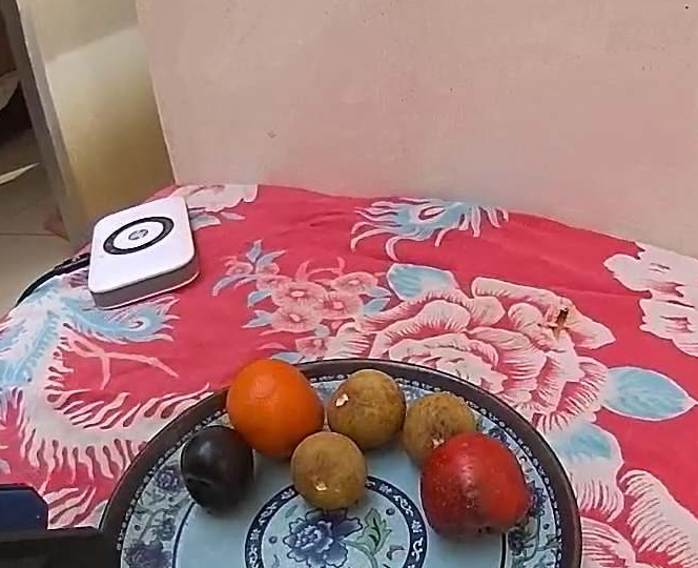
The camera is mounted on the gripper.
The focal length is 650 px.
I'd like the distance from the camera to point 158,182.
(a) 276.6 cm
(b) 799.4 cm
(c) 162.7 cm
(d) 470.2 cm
c
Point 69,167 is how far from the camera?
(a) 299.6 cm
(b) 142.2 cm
b
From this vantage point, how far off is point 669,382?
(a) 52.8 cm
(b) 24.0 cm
b
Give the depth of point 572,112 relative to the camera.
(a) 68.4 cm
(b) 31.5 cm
b
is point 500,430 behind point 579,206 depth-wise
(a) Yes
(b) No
b
